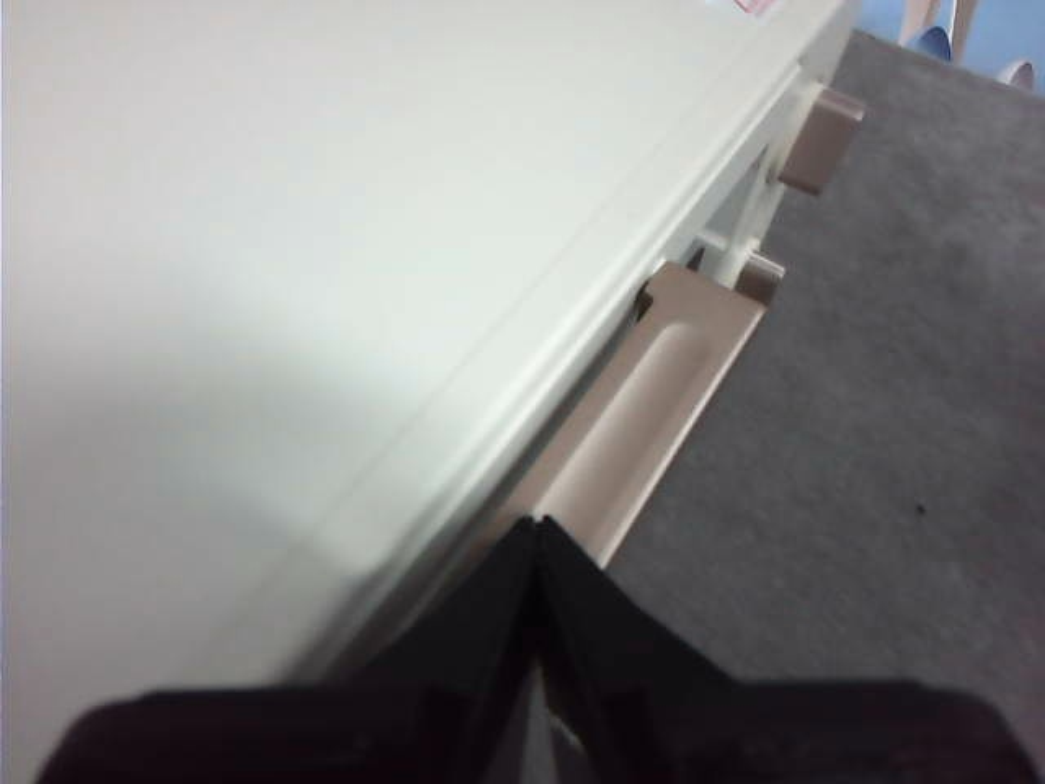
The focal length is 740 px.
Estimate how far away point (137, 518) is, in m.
0.124
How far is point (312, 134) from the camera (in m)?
0.169
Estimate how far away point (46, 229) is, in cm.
15.0
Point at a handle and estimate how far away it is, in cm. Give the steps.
Pixel: (653, 417)
Endpoints: (577, 404), (666, 465)
Size in the image = √((666 - 577)² + (465 - 404)²) = 108 px
True size ≈ 2.2 cm
Depth = focal length × true size / size in the image = 740 × 2.2 / 108 = 15.1 cm
